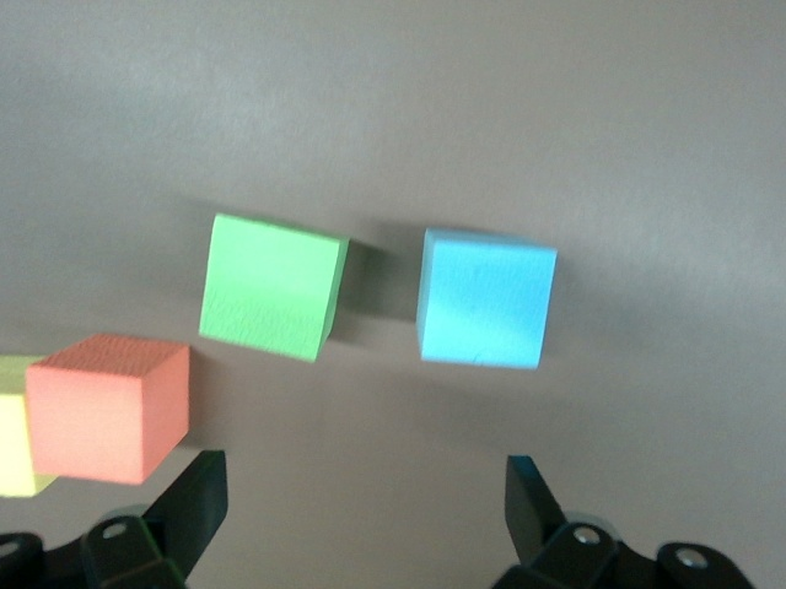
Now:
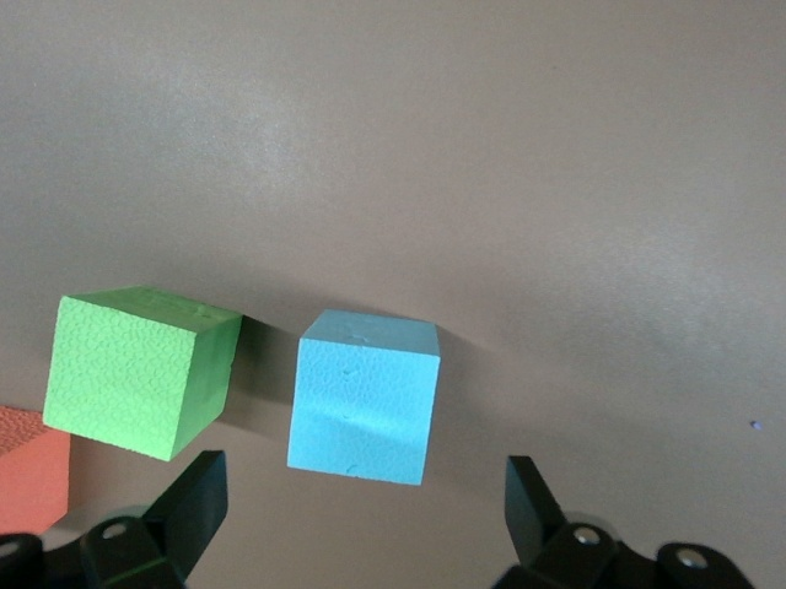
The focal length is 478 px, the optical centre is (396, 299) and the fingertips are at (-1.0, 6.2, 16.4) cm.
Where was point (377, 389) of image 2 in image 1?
[502, 285]
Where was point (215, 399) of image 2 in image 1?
[332, 314]
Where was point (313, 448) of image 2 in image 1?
[446, 340]
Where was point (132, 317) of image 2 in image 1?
[280, 231]
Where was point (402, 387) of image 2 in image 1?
[524, 281]
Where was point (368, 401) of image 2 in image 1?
[494, 295]
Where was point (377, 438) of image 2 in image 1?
[501, 328]
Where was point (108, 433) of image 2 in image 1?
[259, 340]
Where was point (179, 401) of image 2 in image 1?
[324, 307]
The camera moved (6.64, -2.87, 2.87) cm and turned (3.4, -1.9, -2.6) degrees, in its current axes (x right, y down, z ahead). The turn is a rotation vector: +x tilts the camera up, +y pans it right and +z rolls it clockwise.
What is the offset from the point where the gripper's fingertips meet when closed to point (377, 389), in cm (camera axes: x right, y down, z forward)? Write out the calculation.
Same point in image 1: (502, 285)
Lens distortion: small
Corrected for the turn = (502, 285) rotated by (-3.4, 1.9, 2.6) degrees = (519, 319)
Shift in x = 519 − 377 = 142 px
Pixels from centre = 519 − 396 = 123 px
Depth = (focal length × move right − pixels from centre × move ahead) ÷ shift = (478 × 6.64 − 123 × 2.87) ÷ 142 = (3173.92 − 353.01) ÷ 142 = 2820.91 ÷ 142 = 19.9 cm
Right of the camera = (x − centre x) × depth ÷ focal length = (377 − 396) × 19.9 ÷ 478 = -0.8 cm
Down from the camera = (y − centre y) × depth ÷ focal length = (389 − 299) × 19.9 ÷ 478 = 3.7 cm
From the fingertips = (right, down, depth) − fingertips = (-0.8, 3.7, 19.9) − (-1.0, 6.2, 16.4) = (0.2, -2.5, 3.5) cm
Would closing now pinch that exact spot? no
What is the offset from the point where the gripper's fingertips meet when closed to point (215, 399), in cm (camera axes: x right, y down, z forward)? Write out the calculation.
Same point in image 1: (332, 314)
Lens distortion: small
Corrected for the turn = (332, 314) rotated by (-3.4, 1.9, 2.6) degrees = (347, 340)
Shift in x = 347 − 215 = 132 px
Pixels from centre = 347 − 396 = -49 px
Depth = (focal length × move right − pixels from centre × move ahead) ÷ shift = (478 × 6.64 − (-49) × 2.87) ÷ 132 = (3173.92 − (-140.63)) ÷ 132 = 3314.55 ÷ 132 = 25.1 cm
Right of the camera = (x − centre x) × depth ÷ focal length = (215 − 396) × 25.1 ÷ 478 = -9.5 cm
Down from the camera = (y − centre y) × depth ÷ focal length = (399 − 299) × 25.1 ÷ 478 = 5.3 cm
From the fingertips = (right, down, depth) − fingertips = (-9.5, 5.3, 25.1) − (-1.0, 6.2, 16.4) = (-8.5, -0.9, 8.7) cm
Would closing now pinch that exact spot? no
